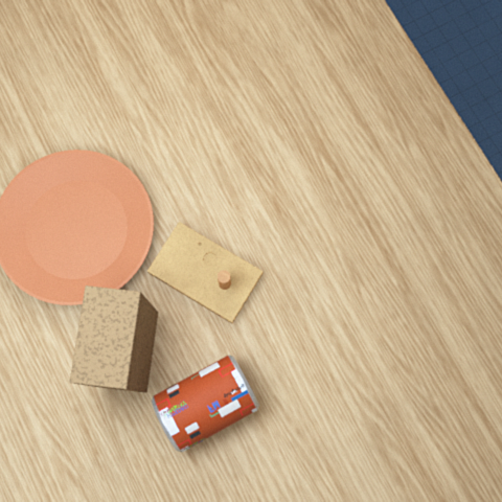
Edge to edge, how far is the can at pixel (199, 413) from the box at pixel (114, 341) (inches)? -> 0.5
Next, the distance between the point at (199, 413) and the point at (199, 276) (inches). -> 7.0
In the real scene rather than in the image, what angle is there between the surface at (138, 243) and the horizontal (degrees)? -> 29
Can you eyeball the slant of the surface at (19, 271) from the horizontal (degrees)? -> 30
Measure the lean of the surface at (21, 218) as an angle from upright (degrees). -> 62
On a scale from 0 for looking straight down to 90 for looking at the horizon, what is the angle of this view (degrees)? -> 13
